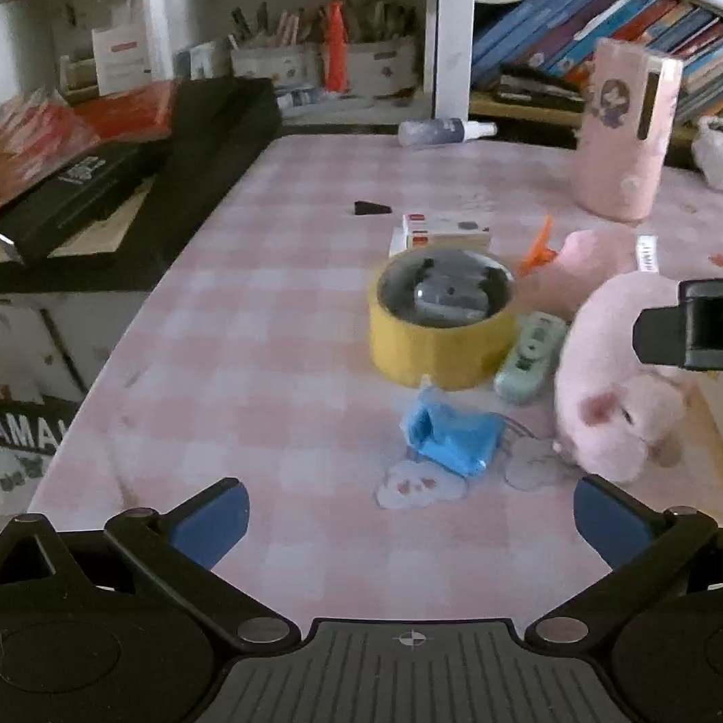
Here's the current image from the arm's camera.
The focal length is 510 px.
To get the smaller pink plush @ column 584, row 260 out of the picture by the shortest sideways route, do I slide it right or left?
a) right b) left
a
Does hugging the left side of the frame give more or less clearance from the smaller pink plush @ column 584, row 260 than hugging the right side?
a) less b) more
b
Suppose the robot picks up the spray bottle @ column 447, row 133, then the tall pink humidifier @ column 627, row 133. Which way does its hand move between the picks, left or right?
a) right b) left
a
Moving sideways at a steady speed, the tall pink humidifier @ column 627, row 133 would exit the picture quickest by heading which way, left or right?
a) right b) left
a
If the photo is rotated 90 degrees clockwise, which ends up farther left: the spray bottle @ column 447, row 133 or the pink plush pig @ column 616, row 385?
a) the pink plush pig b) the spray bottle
a
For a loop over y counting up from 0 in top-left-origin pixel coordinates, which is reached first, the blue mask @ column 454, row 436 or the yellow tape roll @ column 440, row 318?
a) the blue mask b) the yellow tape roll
b
